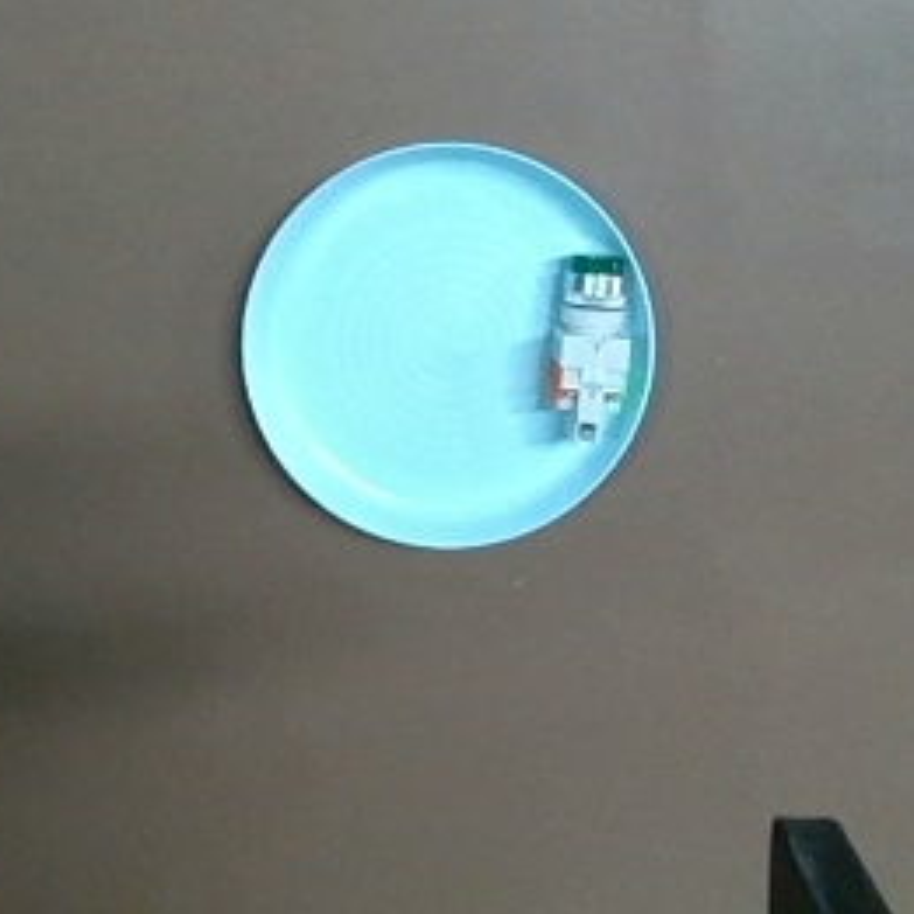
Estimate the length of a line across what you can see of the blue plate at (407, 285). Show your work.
True size ≈ 18.6 cm
Opposite edges: (448, 141), (448, 548)
Size in pixels = 548 - 141 = 407 px
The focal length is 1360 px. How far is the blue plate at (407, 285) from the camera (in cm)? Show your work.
Distance from the camera = focal length * true size / size in pixels = 1360 * 18.6 / 407 = 62.2 cm
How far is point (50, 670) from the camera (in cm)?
64.8
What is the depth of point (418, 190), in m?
0.611
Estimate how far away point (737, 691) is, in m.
0.654
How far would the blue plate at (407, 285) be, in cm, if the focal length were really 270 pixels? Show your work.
Distance from the camera = focal length * true size / size in pixels = 270 * 18.6 / 407 = 12.3 cm
